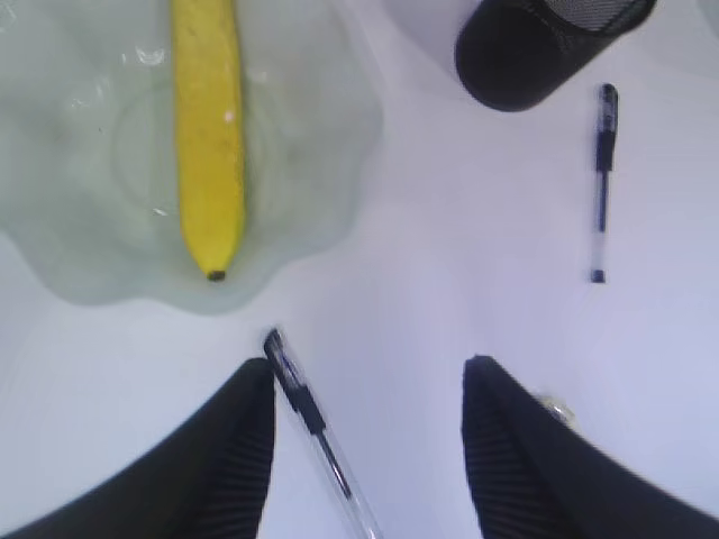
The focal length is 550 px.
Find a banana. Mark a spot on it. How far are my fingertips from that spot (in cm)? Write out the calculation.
Where the fingertips would meet: at (371, 396), depth ≈ 12.0 cm
Banana: at (206, 45), depth ≈ 31.7 cm
Ahead = object depth − fingertip depth = 31.7 − 12.0 = 19.7 cm
Right of the fingertips ≈ -9.0 cm
Down from the fingertips ≈ -14.9 cm
Distance = √(ahead² + right² + down²) = √(19.7² + (-9.0)² + (-14.9)²) = 26.3 cm
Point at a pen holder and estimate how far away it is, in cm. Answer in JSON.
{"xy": [520, 47], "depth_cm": 32.4}
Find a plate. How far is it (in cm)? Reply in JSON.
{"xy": [88, 195], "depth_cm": 33.5}
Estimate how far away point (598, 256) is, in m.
0.398
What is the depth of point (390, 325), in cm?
36.0
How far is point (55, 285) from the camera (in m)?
0.326
